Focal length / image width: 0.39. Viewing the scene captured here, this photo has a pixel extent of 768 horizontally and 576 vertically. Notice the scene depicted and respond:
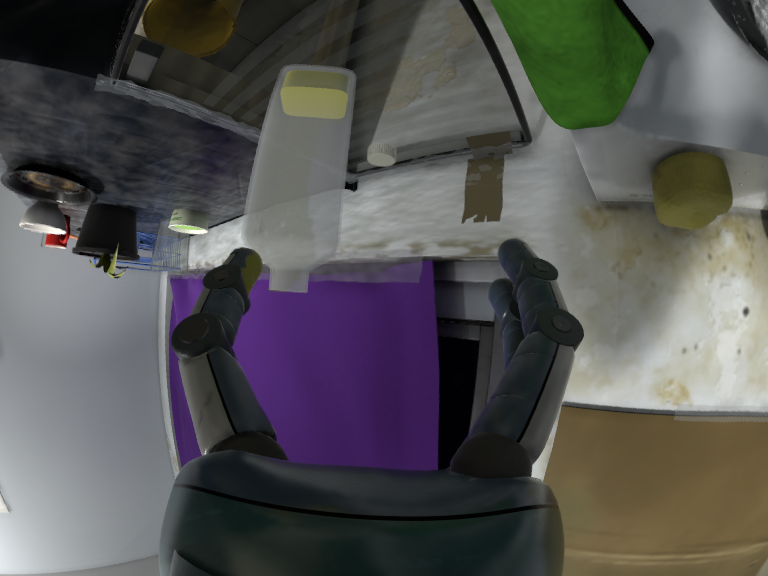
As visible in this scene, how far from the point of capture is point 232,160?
0.348m

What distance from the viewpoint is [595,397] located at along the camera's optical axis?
0.752ft

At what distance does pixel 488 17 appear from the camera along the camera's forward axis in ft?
1.004

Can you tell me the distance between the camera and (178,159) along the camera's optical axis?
0.324 m

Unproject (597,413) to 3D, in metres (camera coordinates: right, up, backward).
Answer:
(0.209, -0.123, -0.222)

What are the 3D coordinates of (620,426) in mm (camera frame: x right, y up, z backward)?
(232, -136, -205)

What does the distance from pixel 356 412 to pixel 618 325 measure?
1.134 feet

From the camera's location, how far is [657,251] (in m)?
0.202

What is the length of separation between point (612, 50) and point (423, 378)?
0.354 meters

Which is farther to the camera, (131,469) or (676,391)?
(131,469)

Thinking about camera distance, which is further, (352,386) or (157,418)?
(157,418)

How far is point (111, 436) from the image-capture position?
2.768 ft

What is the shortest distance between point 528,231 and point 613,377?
0.175 metres

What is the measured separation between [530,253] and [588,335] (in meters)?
0.212

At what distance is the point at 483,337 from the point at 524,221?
0.153 m

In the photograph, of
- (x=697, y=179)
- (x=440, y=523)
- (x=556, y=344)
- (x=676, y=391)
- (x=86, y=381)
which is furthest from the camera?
(x=86, y=381)

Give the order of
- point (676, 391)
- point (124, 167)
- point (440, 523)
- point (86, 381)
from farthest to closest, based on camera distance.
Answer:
1. point (86, 381)
2. point (124, 167)
3. point (676, 391)
4. point (440, 523)

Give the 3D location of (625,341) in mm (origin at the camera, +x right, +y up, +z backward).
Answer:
(232, -51, -218)

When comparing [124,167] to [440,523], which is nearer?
[440,523]

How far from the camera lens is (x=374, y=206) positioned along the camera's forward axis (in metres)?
0.403

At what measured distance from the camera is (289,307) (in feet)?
1.644

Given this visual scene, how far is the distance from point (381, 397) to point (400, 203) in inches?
10.13

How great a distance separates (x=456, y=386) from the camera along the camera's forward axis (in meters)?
0.393
